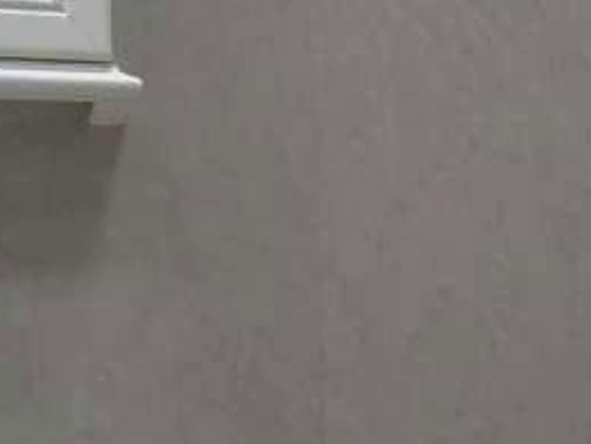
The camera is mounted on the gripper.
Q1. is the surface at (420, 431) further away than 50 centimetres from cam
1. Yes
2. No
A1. 1.

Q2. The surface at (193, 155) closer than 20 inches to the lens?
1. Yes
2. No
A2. 2.

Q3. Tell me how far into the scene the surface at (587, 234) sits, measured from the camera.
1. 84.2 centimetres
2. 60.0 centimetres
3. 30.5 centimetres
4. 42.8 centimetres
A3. 1.

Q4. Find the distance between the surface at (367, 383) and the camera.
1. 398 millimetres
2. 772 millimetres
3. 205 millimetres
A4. 2.

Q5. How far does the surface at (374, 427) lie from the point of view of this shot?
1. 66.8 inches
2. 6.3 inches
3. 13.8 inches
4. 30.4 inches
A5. 4.

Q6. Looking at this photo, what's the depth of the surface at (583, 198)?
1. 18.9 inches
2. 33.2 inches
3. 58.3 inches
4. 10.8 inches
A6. 2.

